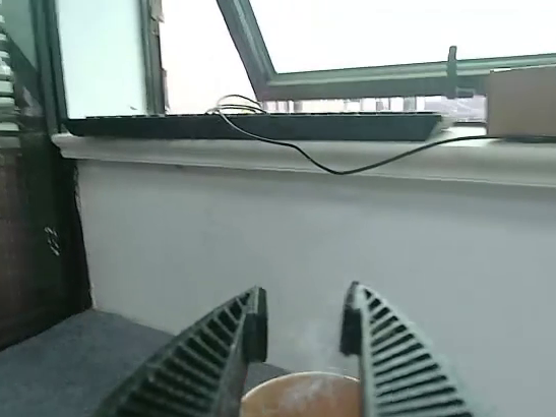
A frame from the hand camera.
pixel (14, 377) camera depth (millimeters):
545
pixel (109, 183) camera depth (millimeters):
638
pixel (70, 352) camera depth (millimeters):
596
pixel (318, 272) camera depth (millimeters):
476
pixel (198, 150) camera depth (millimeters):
513
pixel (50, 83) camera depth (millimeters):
633
